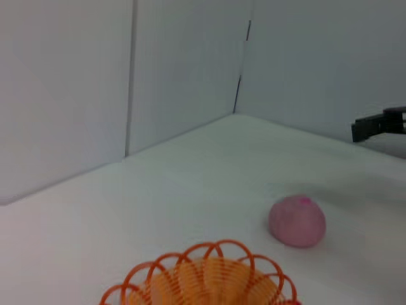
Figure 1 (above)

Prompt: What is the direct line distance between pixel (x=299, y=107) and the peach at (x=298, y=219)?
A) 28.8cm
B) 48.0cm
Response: B

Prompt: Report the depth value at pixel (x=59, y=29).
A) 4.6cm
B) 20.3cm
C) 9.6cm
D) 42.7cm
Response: D

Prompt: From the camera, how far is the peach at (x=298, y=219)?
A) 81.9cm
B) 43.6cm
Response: B

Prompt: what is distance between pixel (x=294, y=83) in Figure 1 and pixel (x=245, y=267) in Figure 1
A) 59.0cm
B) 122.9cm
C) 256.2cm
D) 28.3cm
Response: A

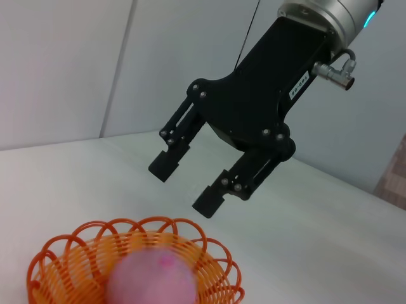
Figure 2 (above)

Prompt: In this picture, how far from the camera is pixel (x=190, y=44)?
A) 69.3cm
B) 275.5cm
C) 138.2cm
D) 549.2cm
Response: A

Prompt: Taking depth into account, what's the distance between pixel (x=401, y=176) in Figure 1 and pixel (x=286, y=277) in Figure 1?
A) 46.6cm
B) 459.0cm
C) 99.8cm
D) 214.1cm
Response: A

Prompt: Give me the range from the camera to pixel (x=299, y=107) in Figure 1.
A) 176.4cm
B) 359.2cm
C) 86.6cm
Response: C

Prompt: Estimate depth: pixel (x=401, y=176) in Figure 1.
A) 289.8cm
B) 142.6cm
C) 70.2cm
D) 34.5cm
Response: C

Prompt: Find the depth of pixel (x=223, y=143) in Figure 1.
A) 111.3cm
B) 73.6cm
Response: B

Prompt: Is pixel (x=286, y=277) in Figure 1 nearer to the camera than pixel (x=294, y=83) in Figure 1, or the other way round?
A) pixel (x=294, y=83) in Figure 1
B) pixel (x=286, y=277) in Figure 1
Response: B

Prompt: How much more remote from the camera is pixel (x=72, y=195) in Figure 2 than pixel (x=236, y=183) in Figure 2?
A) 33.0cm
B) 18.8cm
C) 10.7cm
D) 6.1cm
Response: B

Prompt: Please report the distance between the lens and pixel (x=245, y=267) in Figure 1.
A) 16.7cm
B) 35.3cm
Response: B

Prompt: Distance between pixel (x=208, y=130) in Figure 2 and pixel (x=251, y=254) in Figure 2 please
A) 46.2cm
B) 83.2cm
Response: A

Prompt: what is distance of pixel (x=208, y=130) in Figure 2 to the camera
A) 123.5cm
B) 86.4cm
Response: B

